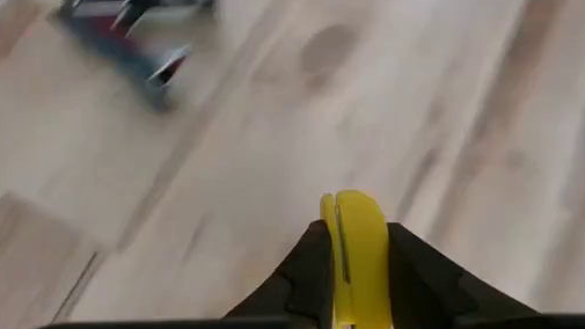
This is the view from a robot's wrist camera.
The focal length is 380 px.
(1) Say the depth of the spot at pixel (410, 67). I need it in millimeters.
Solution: Depth: 154 mm.
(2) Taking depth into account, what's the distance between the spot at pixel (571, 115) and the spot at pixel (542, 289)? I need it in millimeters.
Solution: About 76 mm, straight-line.
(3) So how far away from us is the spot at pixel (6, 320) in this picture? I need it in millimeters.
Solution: Somewhere near 122 mm.
